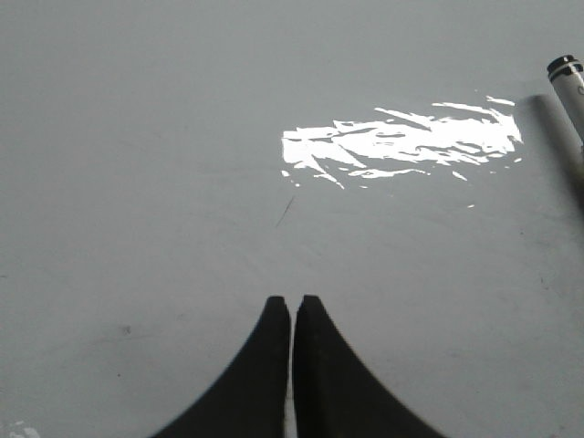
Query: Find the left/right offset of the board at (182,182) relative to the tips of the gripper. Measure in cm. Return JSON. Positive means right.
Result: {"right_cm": -5.0}
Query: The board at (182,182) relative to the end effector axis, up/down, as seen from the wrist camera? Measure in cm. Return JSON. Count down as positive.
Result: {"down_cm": -0.5}
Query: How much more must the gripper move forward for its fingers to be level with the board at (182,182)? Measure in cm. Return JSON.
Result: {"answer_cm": 10.5}
